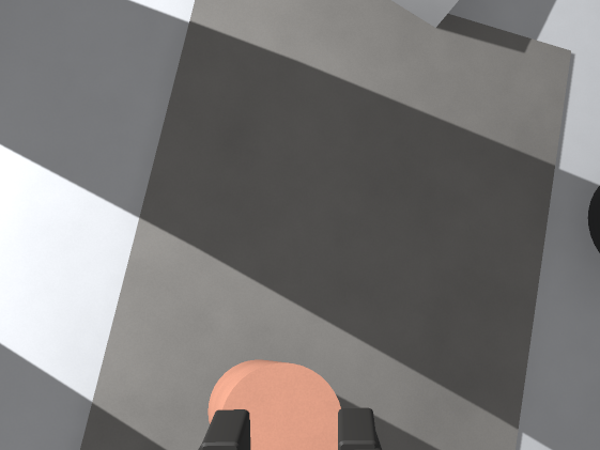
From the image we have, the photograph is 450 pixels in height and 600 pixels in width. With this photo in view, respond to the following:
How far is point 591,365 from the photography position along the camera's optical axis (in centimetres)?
39.4

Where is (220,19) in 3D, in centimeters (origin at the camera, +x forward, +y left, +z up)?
(38.6, 4.1, 10.6)

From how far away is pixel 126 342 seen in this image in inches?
13.86

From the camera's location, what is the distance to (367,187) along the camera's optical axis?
385 millimetres

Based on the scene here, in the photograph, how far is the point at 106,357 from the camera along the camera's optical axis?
34.9cm

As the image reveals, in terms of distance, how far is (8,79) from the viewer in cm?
36.5

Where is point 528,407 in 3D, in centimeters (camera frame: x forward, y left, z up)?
(38.4, -12.0, -9.6)

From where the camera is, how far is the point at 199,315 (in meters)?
0.360

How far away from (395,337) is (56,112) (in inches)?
7.88

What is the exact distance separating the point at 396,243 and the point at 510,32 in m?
0.141

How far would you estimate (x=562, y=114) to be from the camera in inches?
16.21

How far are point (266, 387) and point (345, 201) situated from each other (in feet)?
0.424

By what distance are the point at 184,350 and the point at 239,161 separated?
9.6 centimetres

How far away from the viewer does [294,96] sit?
38.6cm
